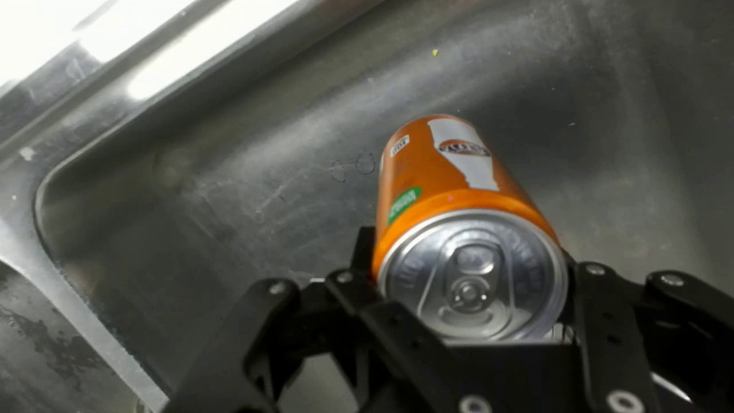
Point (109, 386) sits 0.467 m from the camera.
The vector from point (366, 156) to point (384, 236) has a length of 0.187 m.
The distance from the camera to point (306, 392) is 0.413 m.
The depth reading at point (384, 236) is 0.129 m.
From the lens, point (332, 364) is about 0.392 m away.
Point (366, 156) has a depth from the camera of 0.310 m.
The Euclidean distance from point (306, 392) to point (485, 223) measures 0.354 m.
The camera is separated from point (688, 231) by 0.290 m.
